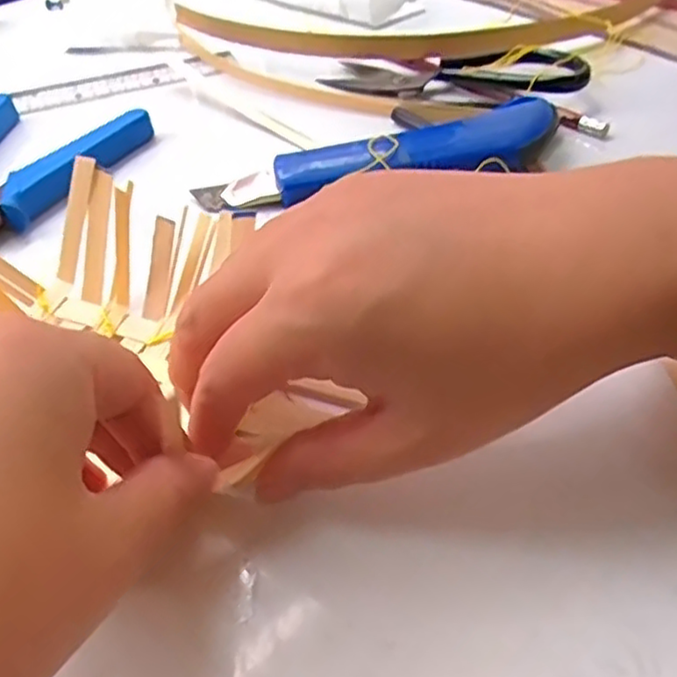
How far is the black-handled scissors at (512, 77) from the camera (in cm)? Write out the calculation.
Edges: (317, 78), (590, 73)
Physical span across the line of sight ≈ 16.0 cm
Span in the image = √((590 - 317)² + (78 - 73)²) = 273 px
Focal length ≈ 690 px
Distance from the camera = focal length · physical span / span in the image = 690 · 16.0 / 273 = 40.4 cm
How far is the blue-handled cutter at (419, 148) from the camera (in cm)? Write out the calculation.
Edges: (218, 206), (557, 127)
Physical span across the line of sight ≈ 16.6 cm
Span in the image = √((557 - 218)² + (206 - 127)²) = 348 px
Distance from the camera = focal length · physical span / span in the image = 690 · 16.6 / 348 = 32.9 cm
